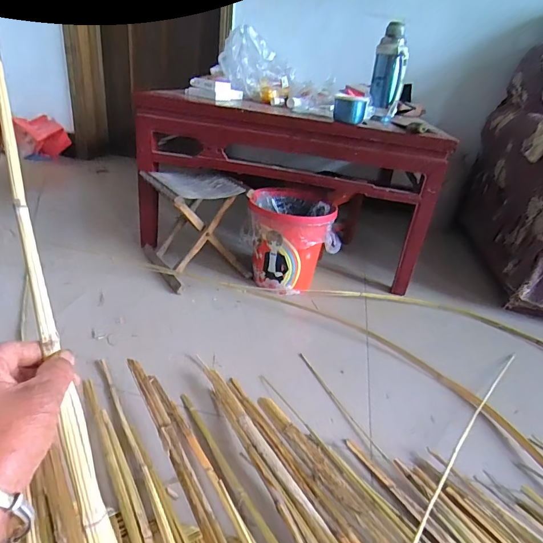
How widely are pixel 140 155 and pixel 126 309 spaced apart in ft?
1.916

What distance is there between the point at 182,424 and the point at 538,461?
2.329 feet

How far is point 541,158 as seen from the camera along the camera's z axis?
4.227 ft

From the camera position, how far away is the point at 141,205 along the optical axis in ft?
4.623

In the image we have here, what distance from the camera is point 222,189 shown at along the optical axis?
122.6 centimetres

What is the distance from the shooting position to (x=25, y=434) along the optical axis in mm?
237

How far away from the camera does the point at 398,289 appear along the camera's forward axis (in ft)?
4.250

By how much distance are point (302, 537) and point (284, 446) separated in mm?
160

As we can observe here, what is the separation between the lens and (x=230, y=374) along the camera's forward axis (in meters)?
0.893

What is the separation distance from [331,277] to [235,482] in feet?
3.050

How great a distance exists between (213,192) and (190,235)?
0.291 metres

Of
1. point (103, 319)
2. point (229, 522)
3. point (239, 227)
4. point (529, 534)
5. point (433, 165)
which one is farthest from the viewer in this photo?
point (239, 227)

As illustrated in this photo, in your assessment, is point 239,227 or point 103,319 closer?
point 103,319

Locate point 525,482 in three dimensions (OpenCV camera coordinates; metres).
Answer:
(0.482, 0.400, 0.740)

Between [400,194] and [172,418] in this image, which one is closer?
[172,418]

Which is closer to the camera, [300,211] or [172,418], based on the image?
[172,418]

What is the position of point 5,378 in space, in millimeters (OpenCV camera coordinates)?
(-177, 71, 260)

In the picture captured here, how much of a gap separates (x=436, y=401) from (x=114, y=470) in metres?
0.680

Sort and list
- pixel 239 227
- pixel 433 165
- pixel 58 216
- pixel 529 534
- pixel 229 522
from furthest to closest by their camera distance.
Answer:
1. pixel 58 216
2. pixel 239 227
3. pixel 433 165
4. pixel 529 534
5. pixel 229 522

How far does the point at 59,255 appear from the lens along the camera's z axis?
133.7cm

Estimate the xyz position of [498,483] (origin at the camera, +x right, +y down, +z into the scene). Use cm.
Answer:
(42.5, 39.8, 73.0)

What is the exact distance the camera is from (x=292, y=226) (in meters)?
1.126

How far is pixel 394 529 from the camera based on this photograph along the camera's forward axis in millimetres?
601
